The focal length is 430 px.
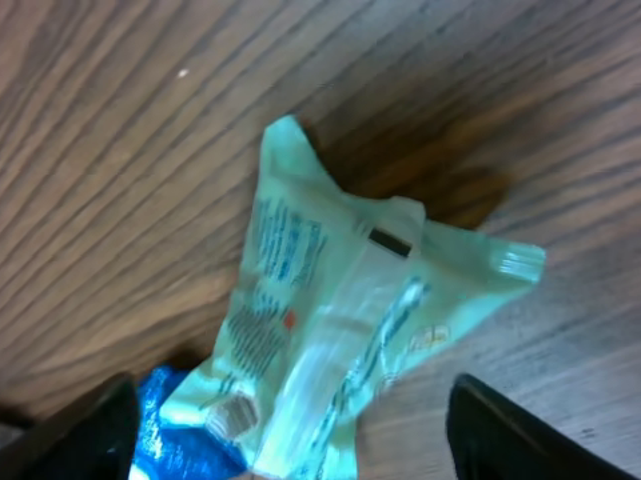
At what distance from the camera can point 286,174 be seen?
4.65 inches

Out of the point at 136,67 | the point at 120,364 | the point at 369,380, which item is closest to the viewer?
the point at 369,380

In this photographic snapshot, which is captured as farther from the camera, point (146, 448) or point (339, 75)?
point (146, 448)

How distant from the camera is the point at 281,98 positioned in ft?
0.448

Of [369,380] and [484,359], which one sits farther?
[484,359]

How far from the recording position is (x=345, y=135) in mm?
137

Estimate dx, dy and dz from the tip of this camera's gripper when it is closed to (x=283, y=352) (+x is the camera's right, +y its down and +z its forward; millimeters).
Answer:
(-4, -3, 25)

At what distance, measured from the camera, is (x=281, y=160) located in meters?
0.120

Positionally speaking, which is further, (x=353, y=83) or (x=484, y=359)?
(x=484, y=359)

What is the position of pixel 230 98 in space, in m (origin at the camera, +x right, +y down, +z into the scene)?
(-0.030, -0.047, 0.140)

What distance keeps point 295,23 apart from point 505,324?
0.388ft

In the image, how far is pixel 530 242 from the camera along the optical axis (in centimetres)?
13.8

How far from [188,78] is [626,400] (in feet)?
0.597

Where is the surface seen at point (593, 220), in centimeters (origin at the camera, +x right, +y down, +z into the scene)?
(8.0, -0.6, 13.3)

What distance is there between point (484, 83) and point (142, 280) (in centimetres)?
14.2

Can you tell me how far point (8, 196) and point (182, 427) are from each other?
0.392ft

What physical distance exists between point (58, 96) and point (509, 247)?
6.24 inches

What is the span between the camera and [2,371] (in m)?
0.212

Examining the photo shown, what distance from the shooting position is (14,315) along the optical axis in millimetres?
196

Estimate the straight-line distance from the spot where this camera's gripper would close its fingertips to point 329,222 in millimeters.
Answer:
43

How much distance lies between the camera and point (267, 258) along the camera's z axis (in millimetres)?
123

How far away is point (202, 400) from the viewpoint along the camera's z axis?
0.155 meters

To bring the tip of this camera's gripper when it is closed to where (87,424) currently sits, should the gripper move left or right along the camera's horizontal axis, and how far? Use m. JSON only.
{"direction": "left", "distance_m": 0.032}

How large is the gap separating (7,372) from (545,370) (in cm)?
24.6

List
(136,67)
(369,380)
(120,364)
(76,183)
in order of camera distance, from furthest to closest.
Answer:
1. (120,364)
2. (76,183)
3. (136,67)
4. (369,380)

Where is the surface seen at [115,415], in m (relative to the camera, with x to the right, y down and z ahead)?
(-0.039, 0.034, 0.080)

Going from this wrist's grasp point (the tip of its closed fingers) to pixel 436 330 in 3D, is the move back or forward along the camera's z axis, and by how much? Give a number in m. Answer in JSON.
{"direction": "forward", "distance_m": 0.021}
